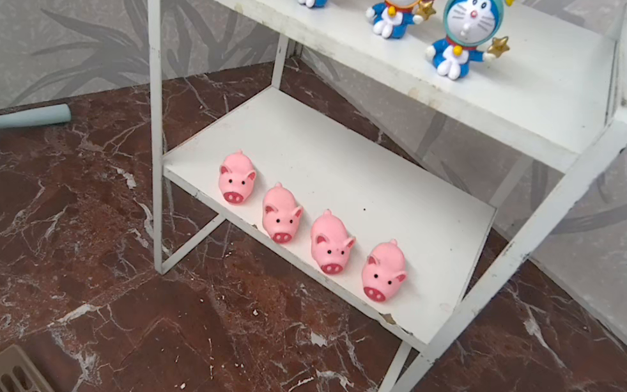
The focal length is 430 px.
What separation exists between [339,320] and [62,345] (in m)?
0.306

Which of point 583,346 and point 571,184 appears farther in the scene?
point 583,346

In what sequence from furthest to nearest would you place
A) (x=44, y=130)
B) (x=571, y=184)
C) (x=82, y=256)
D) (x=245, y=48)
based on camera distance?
(x=245, y=48), (x=44, y=130), (x=82, y=256), (x=571, y=184)

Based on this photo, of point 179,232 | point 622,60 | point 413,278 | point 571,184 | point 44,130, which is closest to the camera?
point 571,184

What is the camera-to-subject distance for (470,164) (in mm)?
768

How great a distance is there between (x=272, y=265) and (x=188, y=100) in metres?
0.368

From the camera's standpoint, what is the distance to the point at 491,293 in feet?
0.903

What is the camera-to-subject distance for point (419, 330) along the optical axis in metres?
0.337

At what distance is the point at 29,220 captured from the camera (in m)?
0.511

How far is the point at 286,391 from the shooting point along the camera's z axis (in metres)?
0.447

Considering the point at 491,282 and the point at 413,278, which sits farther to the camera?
the point at 413,278

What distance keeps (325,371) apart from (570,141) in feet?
1.117

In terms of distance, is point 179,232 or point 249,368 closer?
point 249,368

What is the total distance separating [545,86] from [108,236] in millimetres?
484

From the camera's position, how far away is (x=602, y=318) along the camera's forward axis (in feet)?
2.135

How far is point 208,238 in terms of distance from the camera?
0.561 metres

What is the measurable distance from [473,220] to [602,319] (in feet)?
1.150

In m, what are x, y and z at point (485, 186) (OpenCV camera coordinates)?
(0.282, -0.013, 0.757)

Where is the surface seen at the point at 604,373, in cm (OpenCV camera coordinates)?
(35.7, 20.8, 56.8)

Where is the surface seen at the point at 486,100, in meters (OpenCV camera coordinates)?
(0.089, -0.046, 0.238)

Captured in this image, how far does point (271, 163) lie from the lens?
0.437 meters

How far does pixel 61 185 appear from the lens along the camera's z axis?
56.2 centimetres

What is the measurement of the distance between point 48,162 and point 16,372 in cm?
30.4
